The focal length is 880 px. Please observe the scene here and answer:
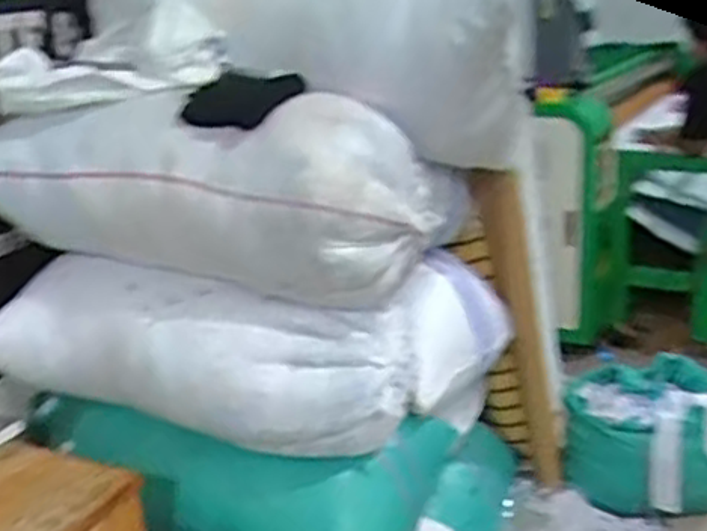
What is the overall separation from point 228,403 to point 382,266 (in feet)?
1.366

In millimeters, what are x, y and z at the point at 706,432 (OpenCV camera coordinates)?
(1033, 488, 2585)

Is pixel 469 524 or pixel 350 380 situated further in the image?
pixel 469 524

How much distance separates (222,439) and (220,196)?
54.5 centimetres

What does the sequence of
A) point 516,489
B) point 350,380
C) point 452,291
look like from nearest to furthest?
1. point 350,380
2. point 452,291
3. point 516,489

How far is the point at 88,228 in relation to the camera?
1839 mm

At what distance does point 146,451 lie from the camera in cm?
197.3

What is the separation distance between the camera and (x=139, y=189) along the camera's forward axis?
1700mm

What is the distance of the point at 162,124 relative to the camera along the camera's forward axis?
5.983 feet

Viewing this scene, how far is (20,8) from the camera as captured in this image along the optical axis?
211.9cm

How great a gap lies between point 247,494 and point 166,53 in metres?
0.952

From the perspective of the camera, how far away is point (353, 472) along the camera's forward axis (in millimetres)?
1830

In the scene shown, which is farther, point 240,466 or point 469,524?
point 469,524

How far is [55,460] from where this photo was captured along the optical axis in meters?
1.551

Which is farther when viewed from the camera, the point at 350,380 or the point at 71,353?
the point at 71,353

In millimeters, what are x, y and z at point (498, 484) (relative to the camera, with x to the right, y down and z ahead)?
(396, 601, 2419)

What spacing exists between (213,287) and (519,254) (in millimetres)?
1362

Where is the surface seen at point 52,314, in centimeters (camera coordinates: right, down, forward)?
(-66.5, 10.8, 194.7)

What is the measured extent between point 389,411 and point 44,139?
37.27 inches

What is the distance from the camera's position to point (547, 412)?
281.6cm

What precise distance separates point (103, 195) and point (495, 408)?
1.529 m

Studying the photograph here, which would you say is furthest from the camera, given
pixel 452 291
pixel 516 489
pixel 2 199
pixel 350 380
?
pixel 516 489

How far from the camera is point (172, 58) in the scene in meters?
1.867
